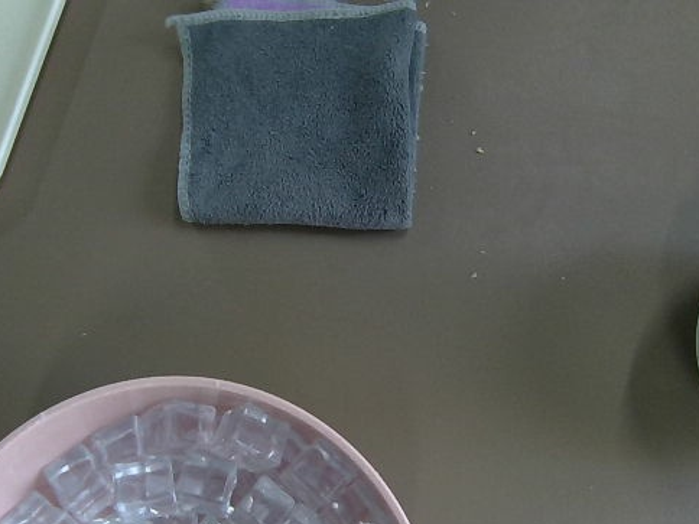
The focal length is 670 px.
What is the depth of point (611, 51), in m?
0.37
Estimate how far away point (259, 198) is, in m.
0.35
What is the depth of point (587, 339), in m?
0.35
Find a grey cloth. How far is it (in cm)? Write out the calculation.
Pixel: (301, 100)
Endpoints: (184, 125), (417, 113)
Size in pixels = sqrt((417 - 184)**2 + (125 - 113)**2) = 233 px
Physical size ~ 12.4 cm
Depth = focal length * physical size / size in pixels = 670 * 12.4 / 233 = 35.7 cm
